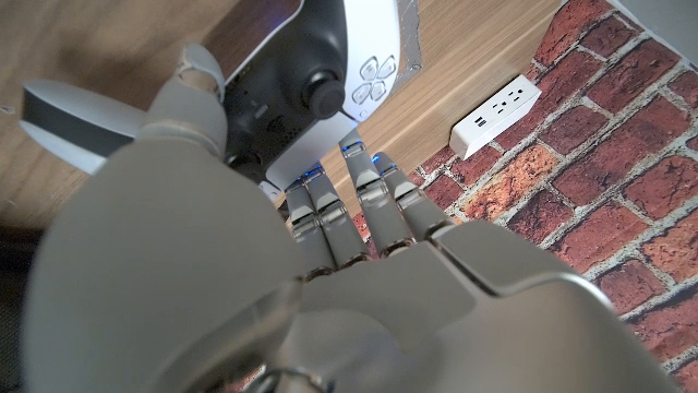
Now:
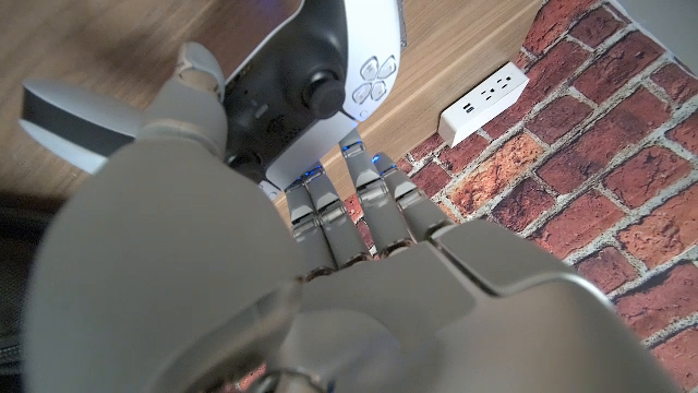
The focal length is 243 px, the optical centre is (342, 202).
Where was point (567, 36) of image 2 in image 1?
[578, 46]
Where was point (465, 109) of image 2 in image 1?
[476, 123]
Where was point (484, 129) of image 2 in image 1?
[496, 141]
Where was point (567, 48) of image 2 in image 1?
[579, 58]
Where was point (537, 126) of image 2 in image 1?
[550, 136]
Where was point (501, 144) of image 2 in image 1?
[514, 156]
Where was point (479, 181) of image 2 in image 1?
[492, 193]
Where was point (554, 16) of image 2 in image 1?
[563, 27]
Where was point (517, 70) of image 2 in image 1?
[528, 82]
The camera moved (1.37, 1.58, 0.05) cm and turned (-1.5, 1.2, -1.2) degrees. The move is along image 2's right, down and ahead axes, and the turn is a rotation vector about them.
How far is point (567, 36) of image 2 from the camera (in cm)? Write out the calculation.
Match in image 1: (578, 46)
Lens distortion: small, but non-square pixels can throw off triangulation
Depth ≈ 43.6 cm
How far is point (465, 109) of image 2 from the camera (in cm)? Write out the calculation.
Match in image 1: (476, 123)
Lens distortion: small, but non-square pixels can throw off triangulation
Depth ≈ 42.1 cm
